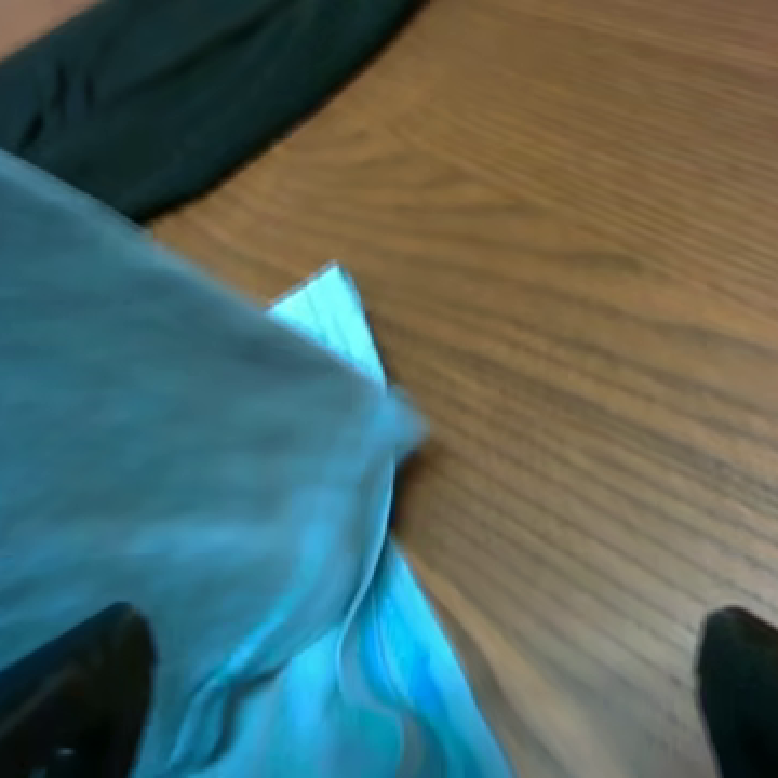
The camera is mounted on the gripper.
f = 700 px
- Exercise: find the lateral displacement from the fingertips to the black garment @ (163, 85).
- 139 mm left.
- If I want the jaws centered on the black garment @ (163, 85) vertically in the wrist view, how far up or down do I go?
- 63 mm up.
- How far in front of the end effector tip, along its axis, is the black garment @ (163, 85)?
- 326 mm.
